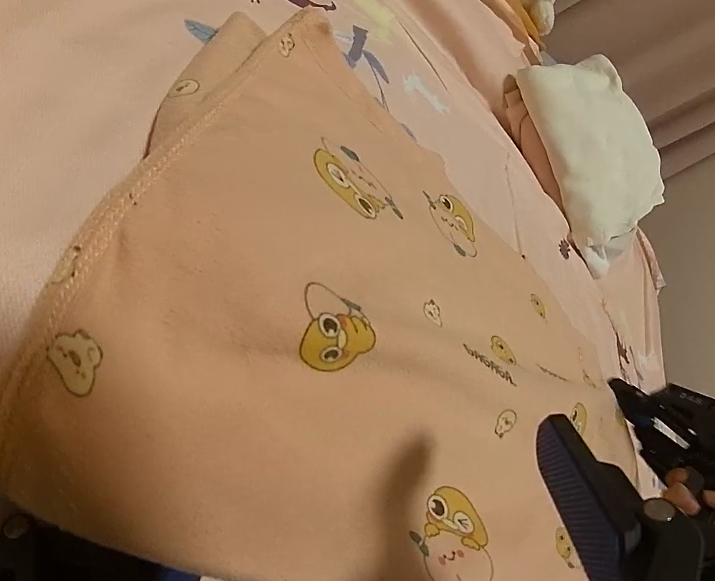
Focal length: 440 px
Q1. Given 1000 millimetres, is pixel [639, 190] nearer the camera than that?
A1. Yes

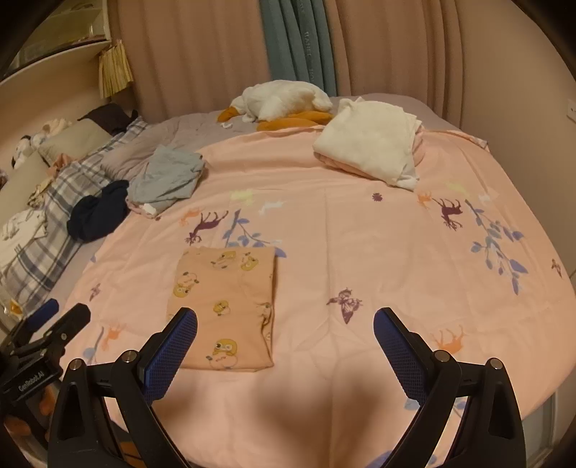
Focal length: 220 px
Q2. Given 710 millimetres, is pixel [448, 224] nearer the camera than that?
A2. Yes

